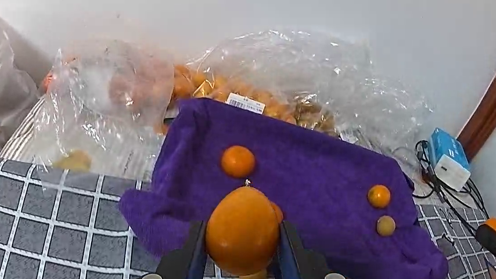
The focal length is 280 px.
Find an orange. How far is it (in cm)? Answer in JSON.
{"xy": [237, 159], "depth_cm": 32.0}
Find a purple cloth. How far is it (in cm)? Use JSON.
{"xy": [319, 179], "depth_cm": 37.3}
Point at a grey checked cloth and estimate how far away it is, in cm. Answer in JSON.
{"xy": [35, 234], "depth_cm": 20.6}
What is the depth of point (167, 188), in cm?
25.4
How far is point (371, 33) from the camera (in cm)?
43.9
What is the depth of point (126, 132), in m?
0.312
